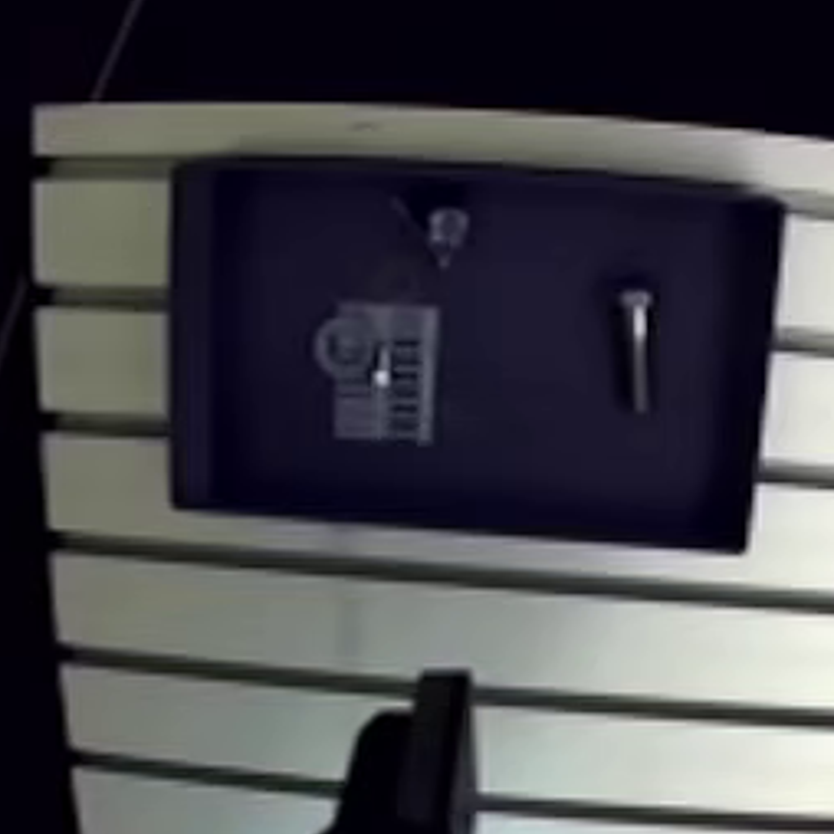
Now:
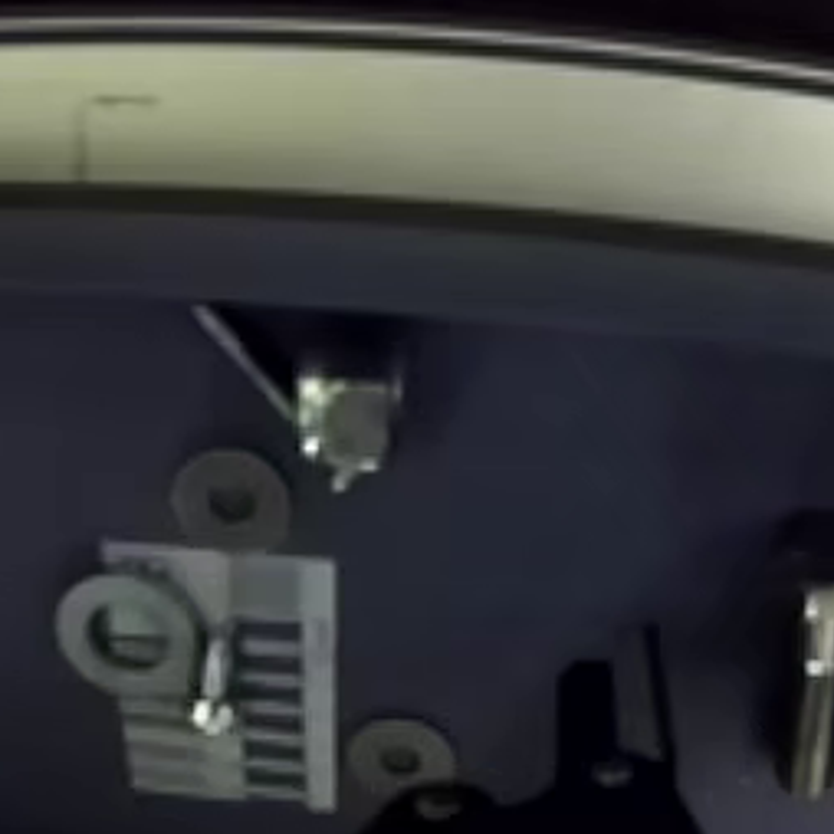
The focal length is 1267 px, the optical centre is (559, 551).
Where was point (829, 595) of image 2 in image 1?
[634, 293]
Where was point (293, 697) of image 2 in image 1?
[415, 378]
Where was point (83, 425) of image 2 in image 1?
[338, 250]
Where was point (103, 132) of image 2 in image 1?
[355, 139]
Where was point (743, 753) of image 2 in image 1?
[610, 397]
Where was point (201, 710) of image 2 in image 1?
[376, 376]
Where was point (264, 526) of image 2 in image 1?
[411, 292]
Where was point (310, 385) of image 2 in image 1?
[434, 218]
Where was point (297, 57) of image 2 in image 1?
[429, 110]
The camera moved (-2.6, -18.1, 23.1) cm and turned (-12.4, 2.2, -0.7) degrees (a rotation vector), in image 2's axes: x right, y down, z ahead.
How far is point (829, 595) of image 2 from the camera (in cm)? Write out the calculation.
Match in image 1: (634, 293)
Lens distortion: small
Without the rotation = (634, 293) rotated by (12.4, -2.2, 0.7) degrees = (594, -9)
Parallax in y = -9 - 595 = -604 px
Pixels from centre = -9 - 551 = -560 px
Depth = (focal length · move down - pixels from centre · move ahead) / parallax = (1267 · (-18.1) - (-560) · 23.1) / (-604) = (-22932.7 - (-12936)) / (-604) = -9996.7 / (-604) = 16.6 cm
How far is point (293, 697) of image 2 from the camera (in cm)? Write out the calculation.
Match in image 1: (415, 378)
Lens distortion: small
Without the rotation = (415, 378) rotated by (12.4, -2.2, 0.7) degrees = (360, 81)
Parallax in y = 81 - 697 = -616 px
Pixels from centre = 81 - 551 = -470 px
Depth = (focal length · move down - pixels from centre · move ahead) / parallax = (1267 · (-18.1) - (-470) · 23.1) / (-616) = (-22932.7 - (-10857)) / (-616) = -12075.7 / (-616) = 19.6 cm
